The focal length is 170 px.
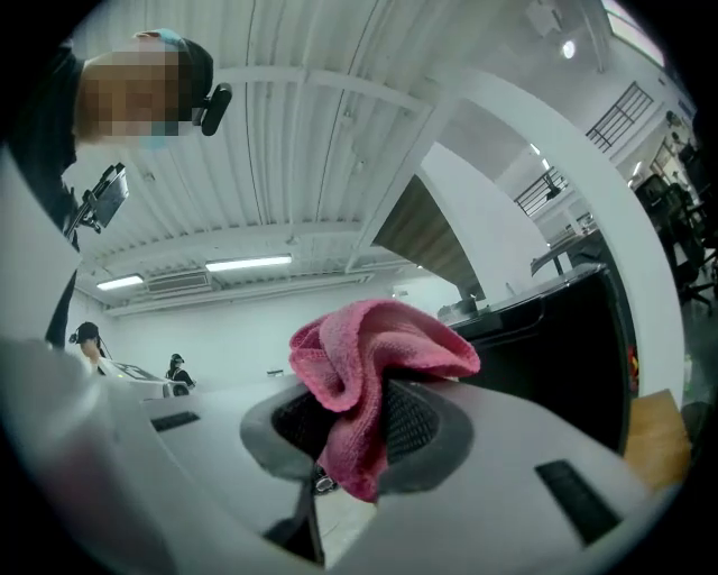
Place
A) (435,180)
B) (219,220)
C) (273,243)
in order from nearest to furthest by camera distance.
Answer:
(435,180) < (219,220) < (273,243)

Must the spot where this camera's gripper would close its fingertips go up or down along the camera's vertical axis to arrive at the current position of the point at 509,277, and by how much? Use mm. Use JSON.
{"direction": "up", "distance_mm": 115}

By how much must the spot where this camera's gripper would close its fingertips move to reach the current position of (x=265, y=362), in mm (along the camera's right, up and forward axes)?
(-1688, -1420, 2768)

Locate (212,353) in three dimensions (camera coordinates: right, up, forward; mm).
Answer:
(-2789, -1344, 2649)

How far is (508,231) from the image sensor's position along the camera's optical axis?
5.405ft

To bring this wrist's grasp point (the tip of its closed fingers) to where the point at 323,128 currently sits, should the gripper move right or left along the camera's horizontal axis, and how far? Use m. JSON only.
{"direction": "left", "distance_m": 0.267}

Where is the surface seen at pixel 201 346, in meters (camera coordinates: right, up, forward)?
(-3.072, -1.236, 2.626)

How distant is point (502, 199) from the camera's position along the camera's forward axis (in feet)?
7.31

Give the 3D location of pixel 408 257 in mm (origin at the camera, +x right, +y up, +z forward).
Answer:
(998, 499, 2995)

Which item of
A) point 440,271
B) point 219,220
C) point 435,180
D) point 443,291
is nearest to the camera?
point 435,180

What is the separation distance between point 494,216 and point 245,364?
4599mm

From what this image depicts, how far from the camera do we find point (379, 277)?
427.7 cm

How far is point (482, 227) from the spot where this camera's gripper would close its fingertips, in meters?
1.88

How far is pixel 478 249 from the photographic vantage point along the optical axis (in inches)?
46.04

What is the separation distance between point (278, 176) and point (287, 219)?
0.67 metres

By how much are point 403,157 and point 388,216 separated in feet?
3.22

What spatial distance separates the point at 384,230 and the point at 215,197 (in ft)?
7.70

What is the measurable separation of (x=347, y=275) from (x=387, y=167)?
2.28 m

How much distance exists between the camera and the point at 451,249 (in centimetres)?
254.2

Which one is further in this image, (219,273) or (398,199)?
(219,273)

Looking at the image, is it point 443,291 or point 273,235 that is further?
point 443,291

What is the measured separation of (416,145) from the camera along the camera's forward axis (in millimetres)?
1275

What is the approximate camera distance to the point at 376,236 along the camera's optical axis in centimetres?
271.7

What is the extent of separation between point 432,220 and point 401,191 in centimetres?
76.2

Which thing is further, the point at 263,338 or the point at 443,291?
the point at 443,291

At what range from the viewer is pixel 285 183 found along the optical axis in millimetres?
1635

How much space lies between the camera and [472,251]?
119.1 cm
